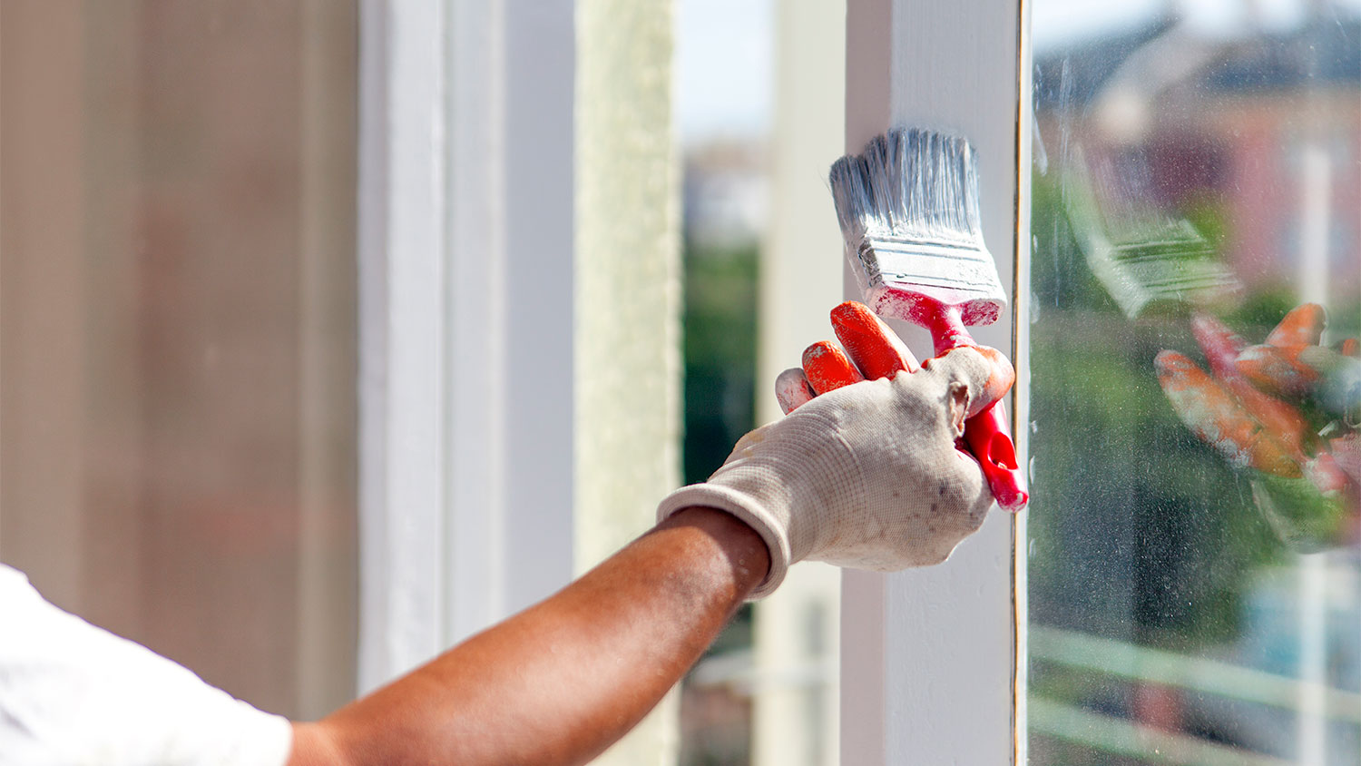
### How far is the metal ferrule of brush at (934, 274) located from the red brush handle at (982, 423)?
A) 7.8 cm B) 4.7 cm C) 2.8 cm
A

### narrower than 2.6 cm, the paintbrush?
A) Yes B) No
B

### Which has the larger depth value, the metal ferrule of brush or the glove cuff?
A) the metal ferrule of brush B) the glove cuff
A

